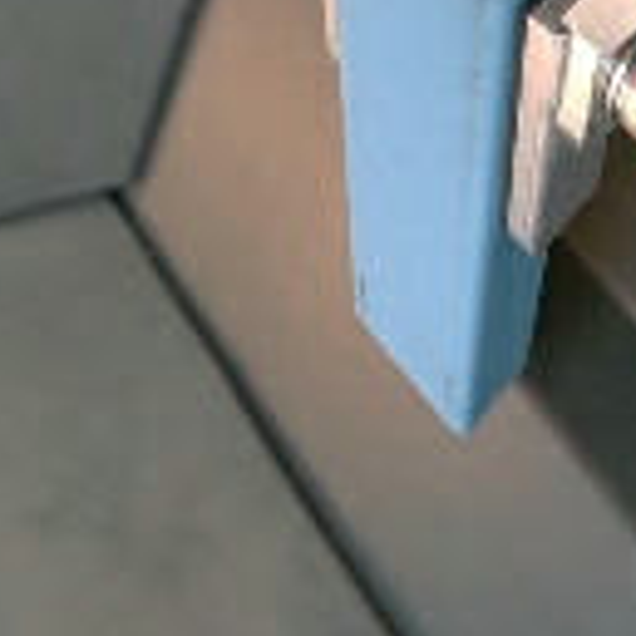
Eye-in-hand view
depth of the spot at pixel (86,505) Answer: approximately 36.2 centimeters
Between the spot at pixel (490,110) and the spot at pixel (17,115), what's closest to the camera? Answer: the spot at pixel (490,110)
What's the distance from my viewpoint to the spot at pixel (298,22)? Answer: approximately 32.8 centimeters
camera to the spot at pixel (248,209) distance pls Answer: approximately 35.9 centimeters
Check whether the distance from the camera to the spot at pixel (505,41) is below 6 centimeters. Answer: no
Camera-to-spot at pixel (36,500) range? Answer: approximately 36.6 centimeters
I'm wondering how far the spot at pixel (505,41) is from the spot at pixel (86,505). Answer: approximately 29.8 centimeters
